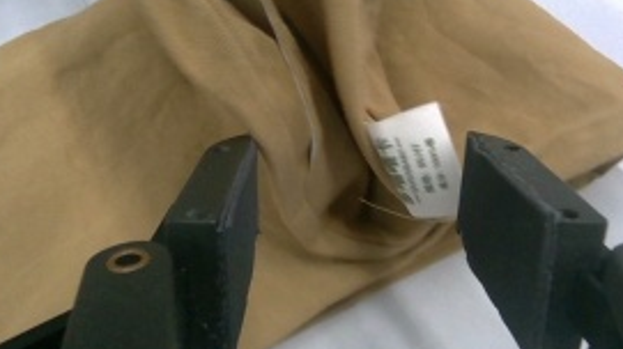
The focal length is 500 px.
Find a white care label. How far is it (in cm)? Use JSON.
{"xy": [410, 136], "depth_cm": 10.8}
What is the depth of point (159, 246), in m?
0.070
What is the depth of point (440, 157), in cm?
10.8
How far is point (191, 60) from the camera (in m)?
0.107
